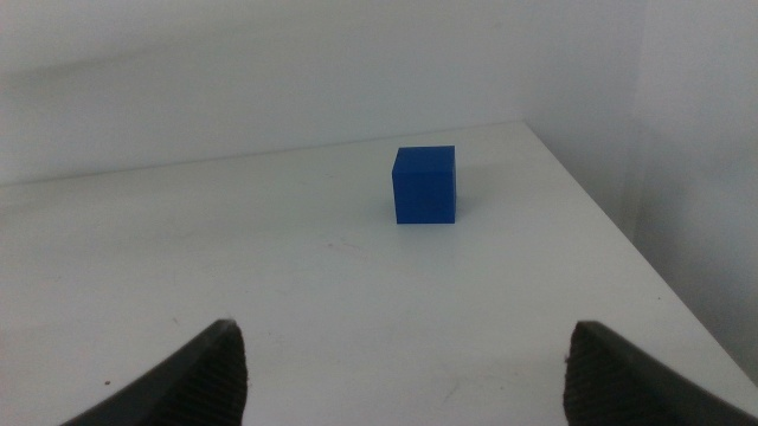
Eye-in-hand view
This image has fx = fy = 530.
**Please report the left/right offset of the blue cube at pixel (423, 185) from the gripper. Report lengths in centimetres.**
right 3.0 centimetres

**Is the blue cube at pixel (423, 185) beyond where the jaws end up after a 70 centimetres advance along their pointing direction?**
nope

